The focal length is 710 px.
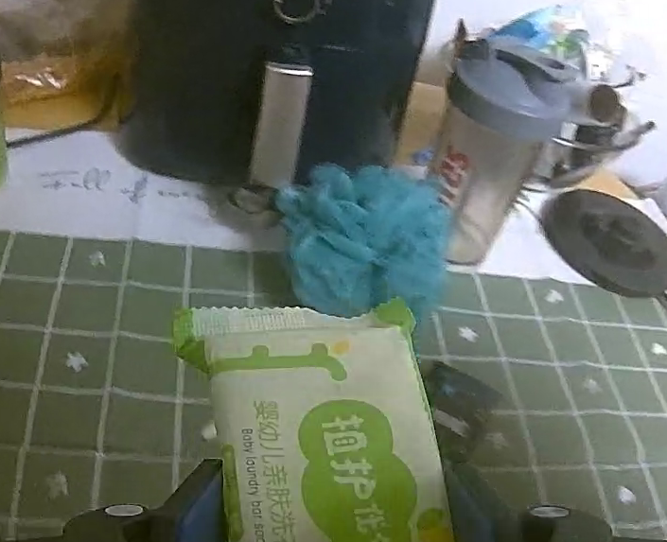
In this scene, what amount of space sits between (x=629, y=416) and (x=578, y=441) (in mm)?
62

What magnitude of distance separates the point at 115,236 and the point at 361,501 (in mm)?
449

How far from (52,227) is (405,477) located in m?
0.468

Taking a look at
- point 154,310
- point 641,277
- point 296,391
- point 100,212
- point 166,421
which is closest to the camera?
point 296,391

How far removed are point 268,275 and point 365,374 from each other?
0.393m

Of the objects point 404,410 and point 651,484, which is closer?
point 404,410

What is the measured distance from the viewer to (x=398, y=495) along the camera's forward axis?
0.135m

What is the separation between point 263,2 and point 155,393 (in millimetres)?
281

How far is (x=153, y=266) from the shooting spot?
525 millimetres

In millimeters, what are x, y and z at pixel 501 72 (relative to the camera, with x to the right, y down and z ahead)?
(119, -143, 479)

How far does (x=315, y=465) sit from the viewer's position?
5.57 inches

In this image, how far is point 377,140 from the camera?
597mm

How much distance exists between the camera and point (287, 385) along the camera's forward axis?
0.154 m

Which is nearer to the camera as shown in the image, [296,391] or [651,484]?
[296,391]

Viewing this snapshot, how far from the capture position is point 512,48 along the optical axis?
1.576 feet

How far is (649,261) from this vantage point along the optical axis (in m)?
0.649

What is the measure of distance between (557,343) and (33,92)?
0.545 m

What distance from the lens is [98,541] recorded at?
0.294 ft

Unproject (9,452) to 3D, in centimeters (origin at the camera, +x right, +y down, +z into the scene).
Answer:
(-19.7, 10.7, 38.5)

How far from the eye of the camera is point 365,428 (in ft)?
0.482

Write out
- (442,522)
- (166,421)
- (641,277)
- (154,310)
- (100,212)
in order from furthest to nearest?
(641,277)
(100,212)
(154,310)
(166,421)
(442,522)

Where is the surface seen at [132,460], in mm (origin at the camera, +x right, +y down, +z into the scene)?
(-121, 113, 402)
